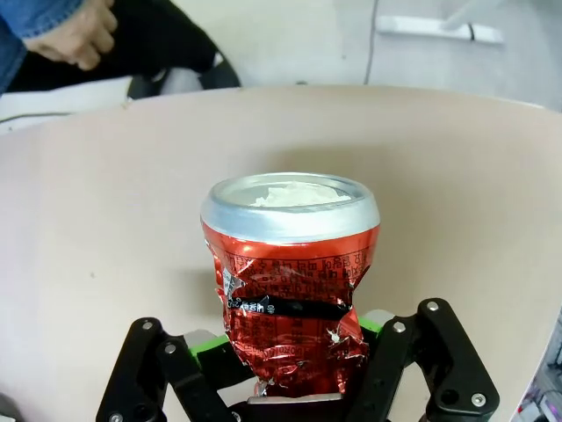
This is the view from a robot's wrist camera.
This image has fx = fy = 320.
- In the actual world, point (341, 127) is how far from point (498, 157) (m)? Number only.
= 0.085
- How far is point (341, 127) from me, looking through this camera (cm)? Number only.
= 14.2
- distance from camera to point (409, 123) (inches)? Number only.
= 5.4
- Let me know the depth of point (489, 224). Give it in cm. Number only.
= 14.5
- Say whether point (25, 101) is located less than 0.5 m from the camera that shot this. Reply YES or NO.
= NO
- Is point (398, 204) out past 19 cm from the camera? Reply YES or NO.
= NO
